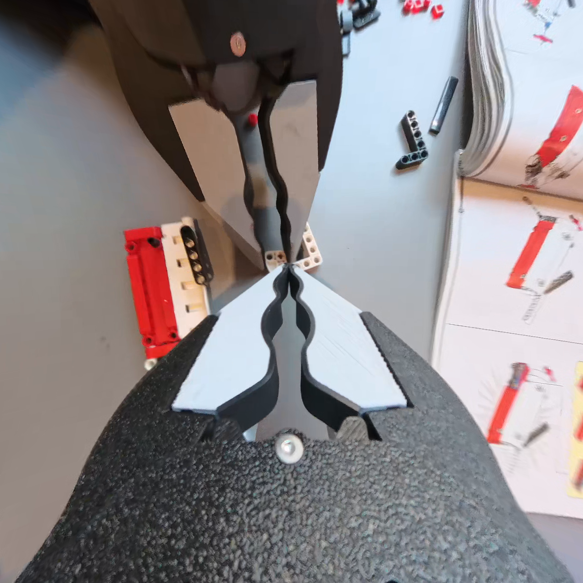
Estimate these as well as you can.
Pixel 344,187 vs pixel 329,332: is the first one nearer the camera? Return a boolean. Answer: false
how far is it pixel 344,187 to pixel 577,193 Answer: ~17.3 cm
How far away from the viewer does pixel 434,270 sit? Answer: ~19.2 cm
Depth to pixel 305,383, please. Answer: ~7.4 cm
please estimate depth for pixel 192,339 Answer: ~8.4 cm
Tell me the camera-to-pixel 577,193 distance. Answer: ~18.3 cm
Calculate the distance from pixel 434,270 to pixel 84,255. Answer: ~25.8 cm
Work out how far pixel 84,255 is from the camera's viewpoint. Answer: ~17.1 cm
